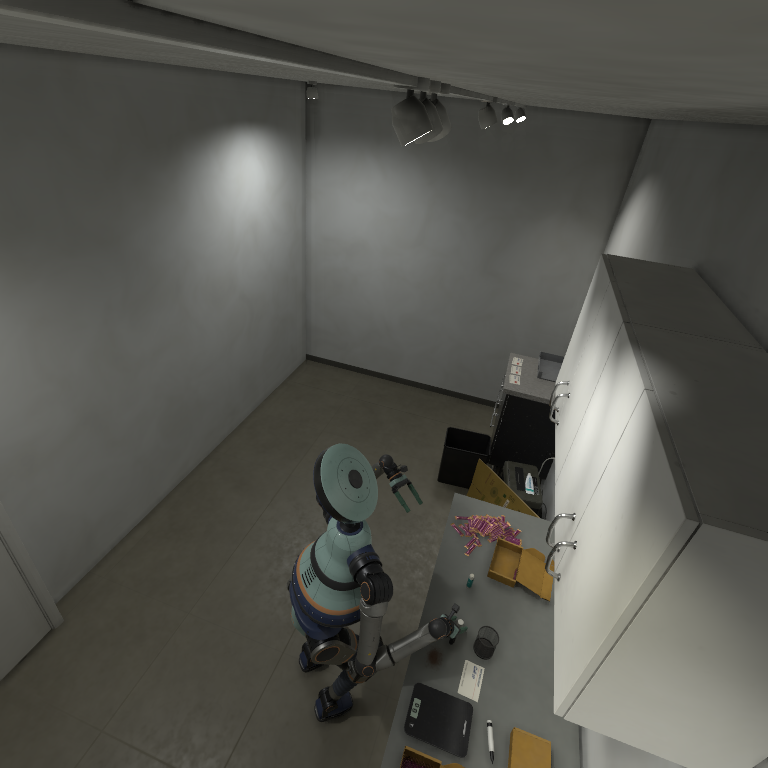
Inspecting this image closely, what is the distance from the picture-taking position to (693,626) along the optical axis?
687 mm

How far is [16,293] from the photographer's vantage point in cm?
191.5

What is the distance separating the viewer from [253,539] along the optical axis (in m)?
3.001

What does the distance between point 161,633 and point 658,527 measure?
2.664 m

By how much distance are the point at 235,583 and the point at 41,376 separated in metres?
1.562

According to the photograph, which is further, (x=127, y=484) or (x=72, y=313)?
(x=127, y=484)

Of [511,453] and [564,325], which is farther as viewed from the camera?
[564,325]

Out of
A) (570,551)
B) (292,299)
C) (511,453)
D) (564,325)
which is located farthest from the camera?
(292,299)

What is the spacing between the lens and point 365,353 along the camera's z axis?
4.754m

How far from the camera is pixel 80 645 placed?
235.9cm

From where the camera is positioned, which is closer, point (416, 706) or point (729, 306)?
point (729, 306)

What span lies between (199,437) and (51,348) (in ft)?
4.783

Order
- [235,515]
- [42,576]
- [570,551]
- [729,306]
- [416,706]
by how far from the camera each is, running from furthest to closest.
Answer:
[235,515] > [42,576] > [416,706] > [729,306] > [570,551]

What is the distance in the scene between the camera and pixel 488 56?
1.031 feet

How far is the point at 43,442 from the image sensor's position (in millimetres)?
2208

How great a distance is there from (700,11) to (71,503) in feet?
9.984

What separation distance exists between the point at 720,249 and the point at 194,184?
271.6 centimetres

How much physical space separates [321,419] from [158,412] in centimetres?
151.4

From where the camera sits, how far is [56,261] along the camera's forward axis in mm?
2046

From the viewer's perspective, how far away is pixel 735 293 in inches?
51.68

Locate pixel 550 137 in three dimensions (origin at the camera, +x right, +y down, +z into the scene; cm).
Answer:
(122.7, -181.6, 330.5)

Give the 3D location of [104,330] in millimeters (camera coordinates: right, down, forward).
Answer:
(-1487, -285, 2386)

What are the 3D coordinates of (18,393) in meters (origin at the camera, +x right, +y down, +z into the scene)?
(-1.653, 0.043, 2.029)
